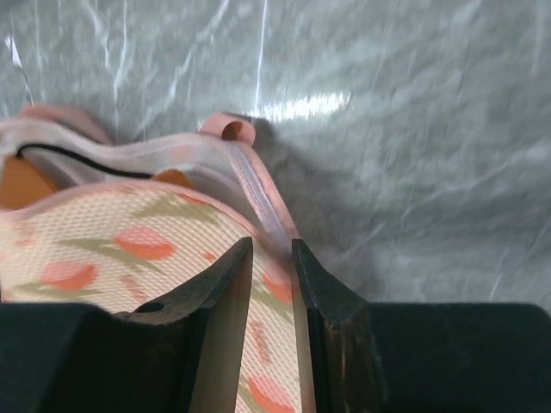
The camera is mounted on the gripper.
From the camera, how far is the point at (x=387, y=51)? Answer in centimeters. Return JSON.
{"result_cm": 15.4}
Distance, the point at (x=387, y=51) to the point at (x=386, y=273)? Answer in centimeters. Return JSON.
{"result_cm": 11.1}
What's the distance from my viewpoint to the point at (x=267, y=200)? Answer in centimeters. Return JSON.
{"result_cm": 15.1}
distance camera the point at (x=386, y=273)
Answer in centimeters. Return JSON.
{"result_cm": 18.1}
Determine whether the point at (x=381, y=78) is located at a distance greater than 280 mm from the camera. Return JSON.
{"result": false}
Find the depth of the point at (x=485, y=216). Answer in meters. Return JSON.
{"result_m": 0.155}
